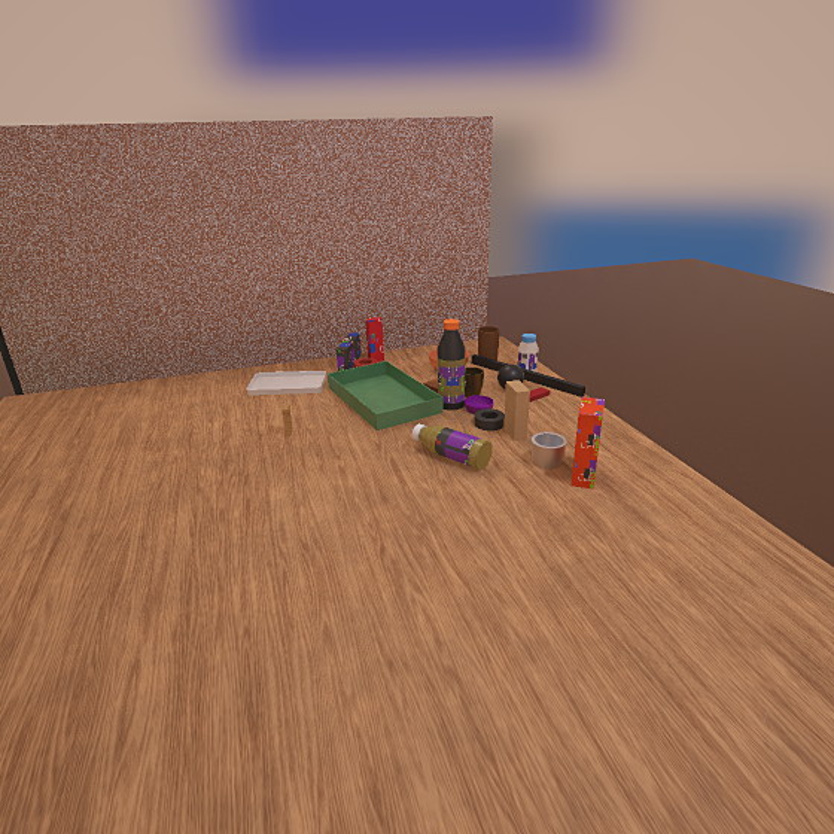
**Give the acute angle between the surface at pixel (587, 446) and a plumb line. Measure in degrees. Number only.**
0

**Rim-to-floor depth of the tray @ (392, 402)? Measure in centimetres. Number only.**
3

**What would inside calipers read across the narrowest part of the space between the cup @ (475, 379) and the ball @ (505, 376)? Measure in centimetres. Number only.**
4

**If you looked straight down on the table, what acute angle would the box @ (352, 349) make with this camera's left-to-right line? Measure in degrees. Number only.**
81

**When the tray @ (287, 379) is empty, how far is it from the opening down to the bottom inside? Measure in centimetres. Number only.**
1

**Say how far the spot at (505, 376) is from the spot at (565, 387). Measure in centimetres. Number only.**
13

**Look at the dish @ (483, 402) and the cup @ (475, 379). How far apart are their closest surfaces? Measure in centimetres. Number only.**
2

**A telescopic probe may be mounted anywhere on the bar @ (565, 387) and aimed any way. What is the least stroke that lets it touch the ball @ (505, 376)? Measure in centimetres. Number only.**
4

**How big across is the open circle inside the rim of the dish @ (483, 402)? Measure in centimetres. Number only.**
6

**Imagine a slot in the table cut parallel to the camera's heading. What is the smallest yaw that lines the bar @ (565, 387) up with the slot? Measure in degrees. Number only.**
44

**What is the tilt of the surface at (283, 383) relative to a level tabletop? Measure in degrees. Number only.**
3

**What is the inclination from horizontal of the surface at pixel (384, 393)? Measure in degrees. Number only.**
0

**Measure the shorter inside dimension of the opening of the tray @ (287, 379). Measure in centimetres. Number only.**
10

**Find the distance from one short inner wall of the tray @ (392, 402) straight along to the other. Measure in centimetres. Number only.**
24

